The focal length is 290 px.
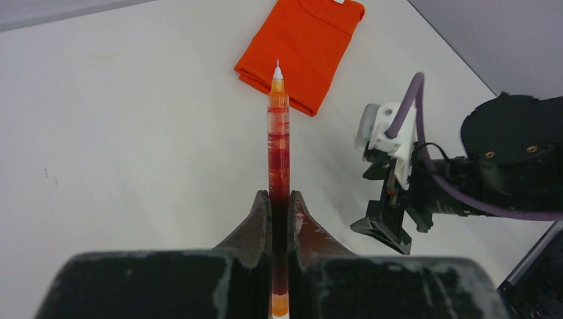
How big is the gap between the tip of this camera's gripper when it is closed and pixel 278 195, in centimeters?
2.5

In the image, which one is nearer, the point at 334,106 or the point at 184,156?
the point at 184,156

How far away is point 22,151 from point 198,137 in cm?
21.2

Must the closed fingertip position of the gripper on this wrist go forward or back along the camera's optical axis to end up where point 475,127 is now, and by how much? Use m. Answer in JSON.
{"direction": "forward", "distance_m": 0.059}

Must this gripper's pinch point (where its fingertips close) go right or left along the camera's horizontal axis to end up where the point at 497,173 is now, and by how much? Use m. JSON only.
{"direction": "right", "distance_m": 0.152}

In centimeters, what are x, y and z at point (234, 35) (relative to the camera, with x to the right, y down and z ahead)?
(-9.2, -22.2, 50.6)

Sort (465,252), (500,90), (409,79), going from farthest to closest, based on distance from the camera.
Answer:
(500,90) > (409,79) > (465,252)

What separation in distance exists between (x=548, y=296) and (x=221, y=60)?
628 mm

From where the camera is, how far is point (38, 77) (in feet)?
1.298

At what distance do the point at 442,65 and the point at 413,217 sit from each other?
451 mm

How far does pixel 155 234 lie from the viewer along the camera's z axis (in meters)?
0.351

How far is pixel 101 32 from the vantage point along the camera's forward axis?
1.470ft

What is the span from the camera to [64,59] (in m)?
0.415

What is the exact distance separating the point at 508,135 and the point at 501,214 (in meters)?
0.081

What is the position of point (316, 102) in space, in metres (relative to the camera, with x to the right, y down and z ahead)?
(0.050, -0.095, 0.471)

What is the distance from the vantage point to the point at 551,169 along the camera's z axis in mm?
192

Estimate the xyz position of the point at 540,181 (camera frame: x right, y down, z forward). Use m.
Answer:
(0.179, 0.015, 0.200)

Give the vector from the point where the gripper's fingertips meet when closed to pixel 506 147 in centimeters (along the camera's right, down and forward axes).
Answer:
(15.2, -2.7, 4.3)

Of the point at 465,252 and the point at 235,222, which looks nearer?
the point at 235,222

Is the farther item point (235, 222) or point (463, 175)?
point (235, 222)

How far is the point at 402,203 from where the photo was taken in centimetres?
28.1

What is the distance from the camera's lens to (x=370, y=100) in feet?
1.698

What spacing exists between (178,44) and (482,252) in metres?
0.594

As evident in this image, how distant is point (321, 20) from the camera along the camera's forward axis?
542 mm

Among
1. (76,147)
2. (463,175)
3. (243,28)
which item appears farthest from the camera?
(243,28)

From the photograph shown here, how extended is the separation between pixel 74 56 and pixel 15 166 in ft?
0.589

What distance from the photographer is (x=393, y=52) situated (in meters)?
0.584
